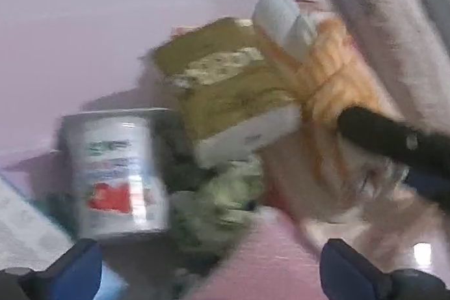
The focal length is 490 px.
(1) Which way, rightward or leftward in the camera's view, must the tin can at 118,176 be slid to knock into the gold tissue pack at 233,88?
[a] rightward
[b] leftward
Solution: a
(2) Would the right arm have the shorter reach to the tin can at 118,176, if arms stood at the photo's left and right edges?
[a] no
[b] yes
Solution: a
